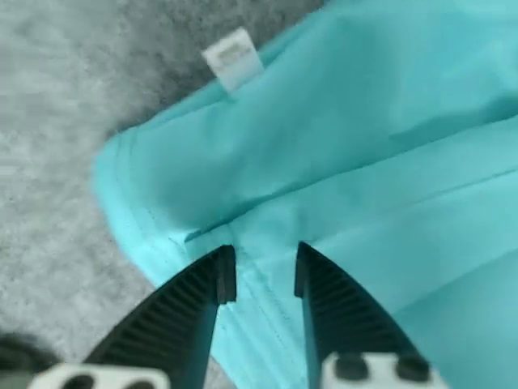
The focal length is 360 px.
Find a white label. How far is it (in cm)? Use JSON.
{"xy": [233, 59], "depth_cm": 12.5}
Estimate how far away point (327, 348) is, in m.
0.083
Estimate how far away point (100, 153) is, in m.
0.134
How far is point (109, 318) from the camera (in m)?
0.163
